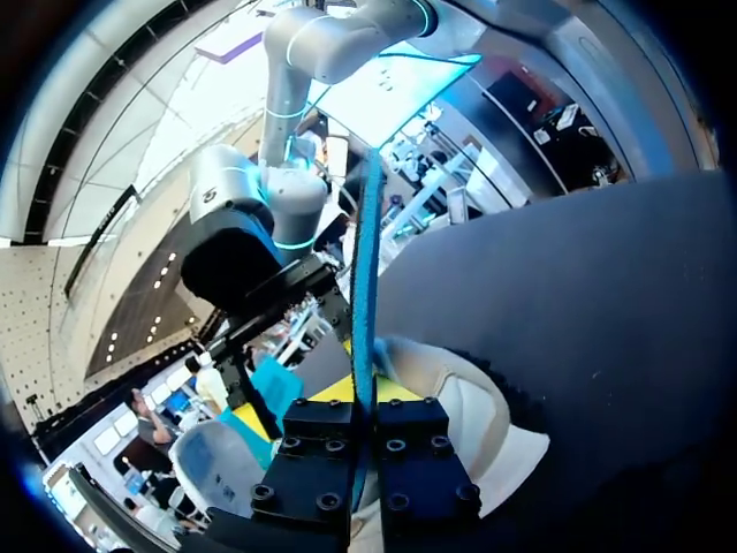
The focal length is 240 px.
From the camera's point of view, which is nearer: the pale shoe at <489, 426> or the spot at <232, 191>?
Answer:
The pale shoe at <489, 426> is nearer the lens.
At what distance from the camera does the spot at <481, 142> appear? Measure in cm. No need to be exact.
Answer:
That's 148 cm.
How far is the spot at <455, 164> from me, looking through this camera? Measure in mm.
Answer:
Approximately 2203 mm.
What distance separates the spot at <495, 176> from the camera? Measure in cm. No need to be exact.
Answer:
Its depth is about 156 cm.
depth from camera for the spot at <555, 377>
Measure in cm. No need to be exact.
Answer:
Somewhere near 12 cm.
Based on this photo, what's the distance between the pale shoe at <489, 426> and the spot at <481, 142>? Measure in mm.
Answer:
My estimate is 1979 mm.
